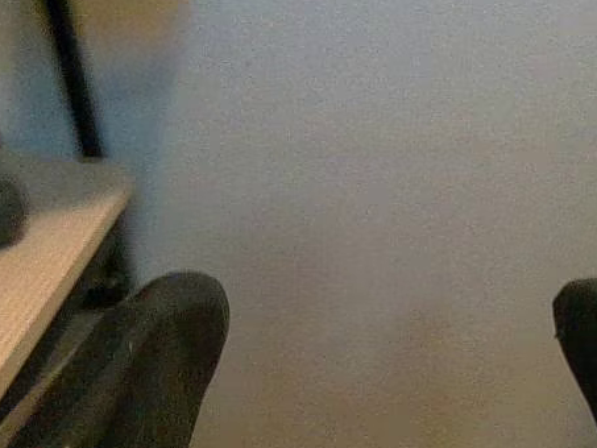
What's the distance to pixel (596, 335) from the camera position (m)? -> approx. 0.084 m
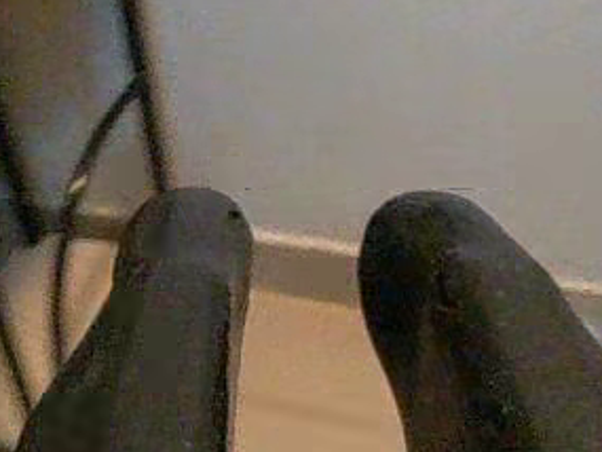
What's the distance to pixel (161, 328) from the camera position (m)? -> approx. 0.070 m
